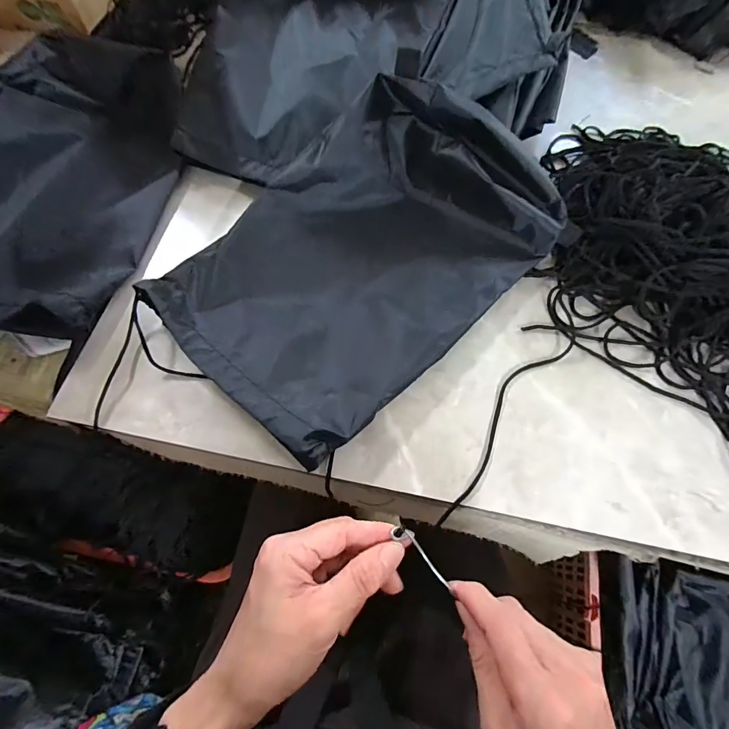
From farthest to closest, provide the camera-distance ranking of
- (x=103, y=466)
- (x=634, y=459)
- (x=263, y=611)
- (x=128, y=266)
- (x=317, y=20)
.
(x=103, y=466), (x=317, y=20), (x=128, y=266), (x=634, y=459), (x=263, y=611)

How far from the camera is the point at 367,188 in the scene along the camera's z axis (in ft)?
1.471

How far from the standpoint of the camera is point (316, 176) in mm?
428

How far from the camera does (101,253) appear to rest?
17.61 inches

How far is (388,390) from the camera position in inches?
14.51

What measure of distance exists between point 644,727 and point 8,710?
3.148 feet

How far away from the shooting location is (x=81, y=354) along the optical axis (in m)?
0.406

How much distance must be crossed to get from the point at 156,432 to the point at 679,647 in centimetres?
85.5

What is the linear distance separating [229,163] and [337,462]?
386 mm

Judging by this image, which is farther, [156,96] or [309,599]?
[156,96]

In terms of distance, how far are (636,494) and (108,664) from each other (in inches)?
28.20

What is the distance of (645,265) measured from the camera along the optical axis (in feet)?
1.260

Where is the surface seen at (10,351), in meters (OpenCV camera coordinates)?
(-0.383, -0.014, 0.426)

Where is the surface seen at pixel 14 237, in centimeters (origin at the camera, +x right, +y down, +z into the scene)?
(-41.5, -15.1, 46.7)

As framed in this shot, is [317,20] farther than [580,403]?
Yes

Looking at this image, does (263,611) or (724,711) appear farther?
(724,711)

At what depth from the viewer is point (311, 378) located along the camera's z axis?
1.297 ft

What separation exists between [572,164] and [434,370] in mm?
338

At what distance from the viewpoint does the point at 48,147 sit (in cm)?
50.1

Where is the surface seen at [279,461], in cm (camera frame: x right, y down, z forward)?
(-8.0, 9.1, 37.0)

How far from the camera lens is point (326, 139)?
41.9cm

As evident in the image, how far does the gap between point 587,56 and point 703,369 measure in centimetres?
52.2

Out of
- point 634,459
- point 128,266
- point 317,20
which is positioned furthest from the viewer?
point 317,20
